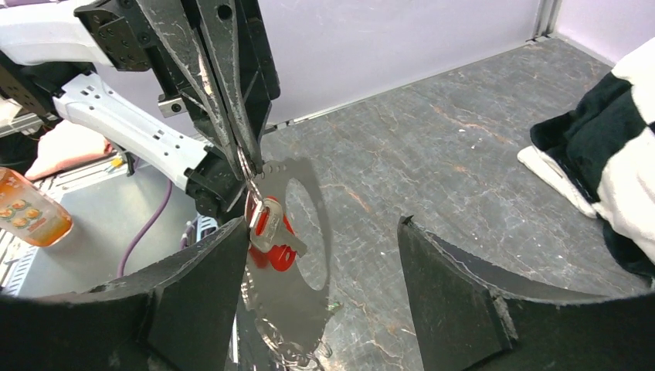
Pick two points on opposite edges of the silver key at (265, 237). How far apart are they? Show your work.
True size ≈ 1.8 cm
Opposite edges: (254, 245), (285, 226)
Size in pixels = √((285 − 254)² + (245 − 226)²) = 36 px
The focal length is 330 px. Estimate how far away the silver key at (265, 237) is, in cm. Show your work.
Depth = focal length × true size ÷ size in pixels = 330 × 1.8 ÷ 36 = 16.5 cm
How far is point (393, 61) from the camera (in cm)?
77.3
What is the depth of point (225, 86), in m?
0.16
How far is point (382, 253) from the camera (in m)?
0.48
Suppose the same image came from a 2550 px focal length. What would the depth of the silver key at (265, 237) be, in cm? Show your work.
Depth = focal length × true size ÷ size in pixels = 2550 × 1.8 ÷ 36 = 127.5 cm
